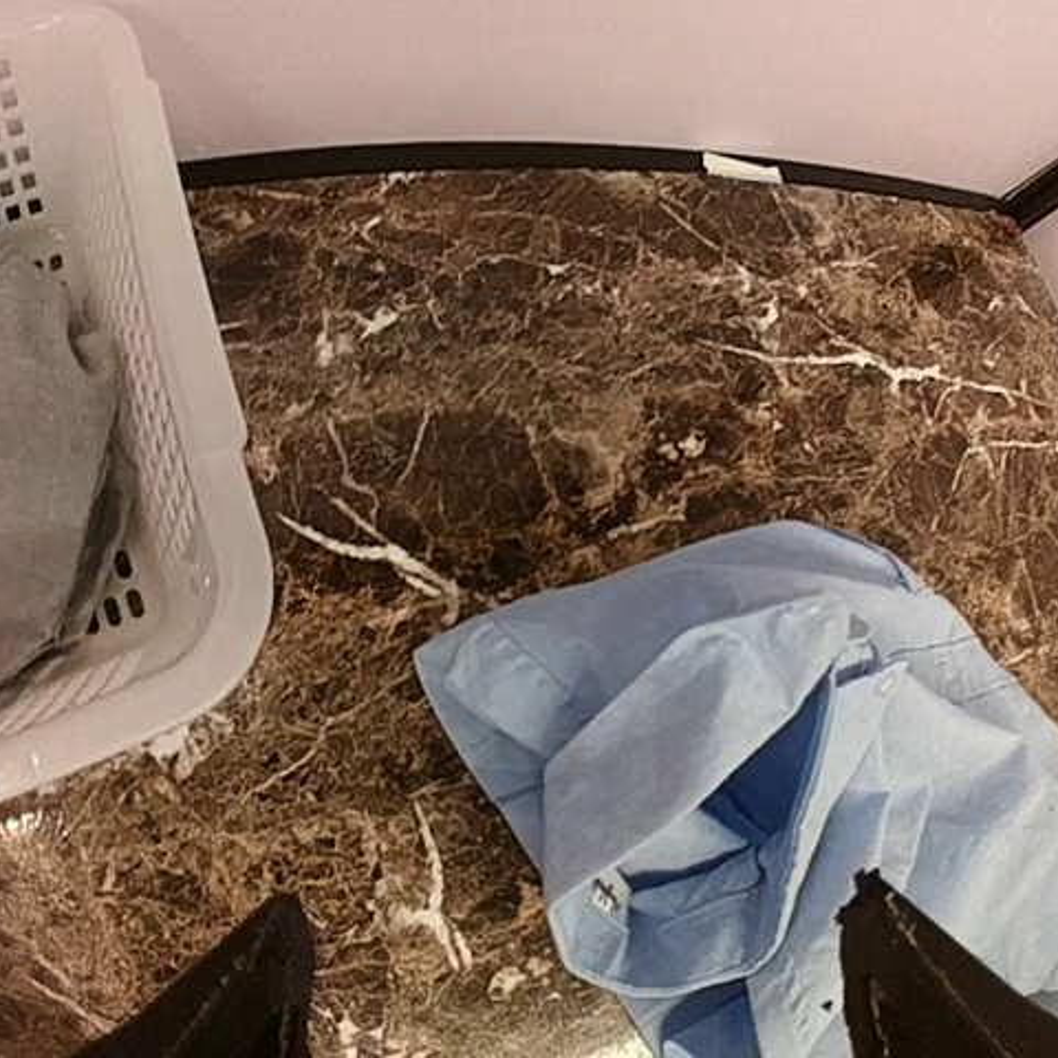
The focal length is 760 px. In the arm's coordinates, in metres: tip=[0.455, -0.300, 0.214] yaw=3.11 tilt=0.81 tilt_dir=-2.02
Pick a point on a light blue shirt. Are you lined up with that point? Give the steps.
Light blue shirt: pixel (730, 726)
Going straight down, the gripper lands at: (377, 822)
Gap right in the image ≈ 0.088 m
Gap up in the image ≈ 0.033 m
Image right, in the arm's axes = (cos(yaw), sin(yaw)) = (cos(3.11), sin(3.11)) = (-1.000, 0.032)
Image up, in the arm's axes = (-sin(yaw), cos(yaw)) = (-0.032, -1.000)
Move = gap right × image right + gap up × image up = 0.088 × (-1.000, 0.032) + 0.033 × (-0.032, -1.000) = (-0.089, -0.030) m
Target = tip + move = (0.455, -0.300) + (-0.089, -0.030) = (0.366, -0.330) m
Distance to move = √((-0.089)² + (-0.030)²) = 0.094 m
Lined up (within 0.02 m)? 0.094 ≥ 0.02, so no
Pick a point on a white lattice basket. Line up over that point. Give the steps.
White lattice basket: pixel (25, 126)
Going straight down, the gripper lands at: (377, 822)
Gap right in the image ≈ -0.177 m
Gap up in the image ≈ 0.246 m
Image right, in the arm's axes = (cos(yaw), sin(yaw)) = (cos(3.11), sin(3.11)) = (-1.000, 0.032)
Image up, in the arm's axes = (-sin(yaw), cos(yaw)) = (-0.032, -1.000)
Move = gap right × image right + gap up × image up = -0.177 × (-1.000, 0.032) + 0.246 × (-0.032, -1.000) = (0.169, -0.252) m
Target = tip + move = (0.455, -0.300) + (0.169, -0.252) = (0.624, -0.552) m
Distance to move = √(0.169² + (-0.252)²) = 0.303 m
Lined up before the move (within 0.02 m)? 0.303 ≥ 0.02, so no
